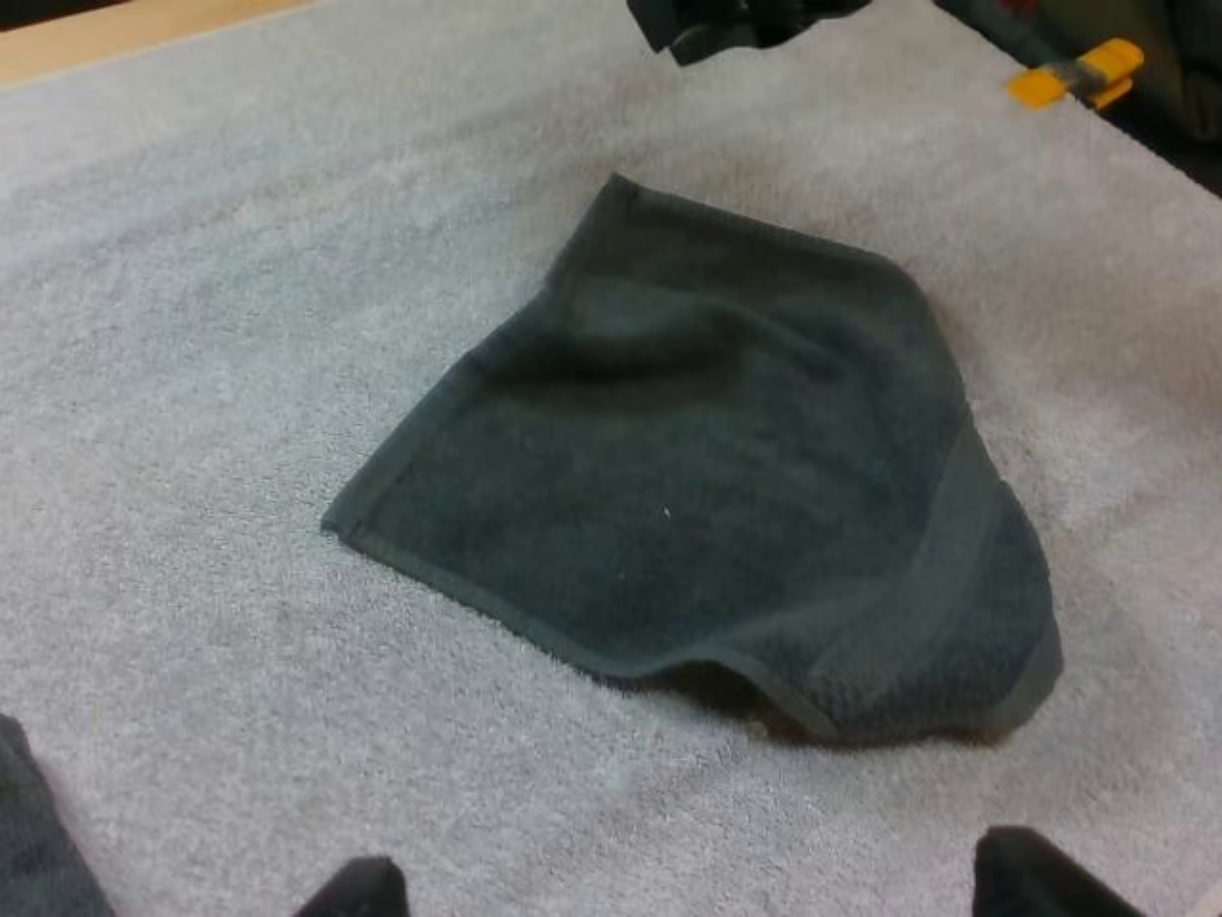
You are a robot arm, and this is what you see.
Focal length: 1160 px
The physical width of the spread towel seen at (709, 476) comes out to 23.4 centimeters.
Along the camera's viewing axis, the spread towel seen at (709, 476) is 44.6 centimeters out.
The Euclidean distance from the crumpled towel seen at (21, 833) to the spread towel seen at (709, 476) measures 25.3 centimeters.
